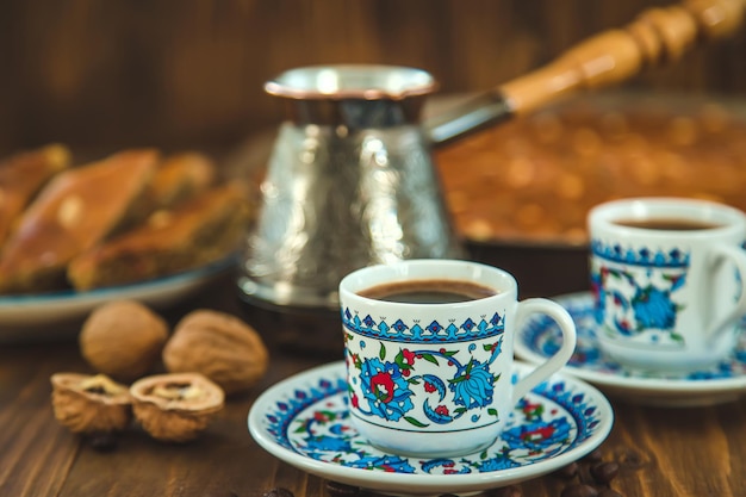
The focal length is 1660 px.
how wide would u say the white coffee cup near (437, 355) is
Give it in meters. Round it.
0.07 meters
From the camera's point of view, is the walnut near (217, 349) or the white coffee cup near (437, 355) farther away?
the walnut
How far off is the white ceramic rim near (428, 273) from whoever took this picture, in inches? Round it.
24 inches
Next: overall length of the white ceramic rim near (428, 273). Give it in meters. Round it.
0.06 meters
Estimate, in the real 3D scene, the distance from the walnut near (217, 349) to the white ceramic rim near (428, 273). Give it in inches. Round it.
4 inches
